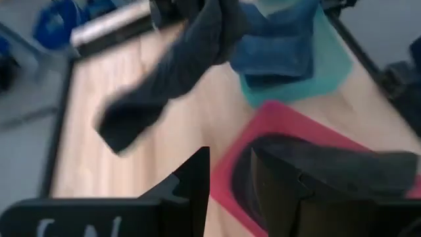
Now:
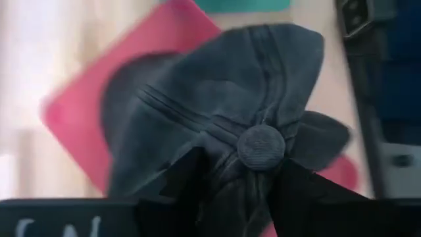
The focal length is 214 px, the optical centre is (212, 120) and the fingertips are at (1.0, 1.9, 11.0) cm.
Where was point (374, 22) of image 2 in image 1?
[408, 86]
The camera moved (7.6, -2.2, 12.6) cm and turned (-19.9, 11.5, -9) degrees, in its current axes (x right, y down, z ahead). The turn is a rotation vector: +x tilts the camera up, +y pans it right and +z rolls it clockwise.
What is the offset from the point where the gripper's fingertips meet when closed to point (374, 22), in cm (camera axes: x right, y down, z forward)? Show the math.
Same point in image 1: (408, 86)
Lens distortion: small, but the shift is too small to rely on once the turn is undone
Depth by eye: about 23.3 cm
Right of the camera: about 18.0 cm
Down from the camera: about -10.8 cm
Offset = (right, down, depth) - fingertips = (18.0, -10.8, 23.3) - (1.0, 1.9, 11.0) = (17.0, -12.7, 12.3) cm
Between the fingers? no
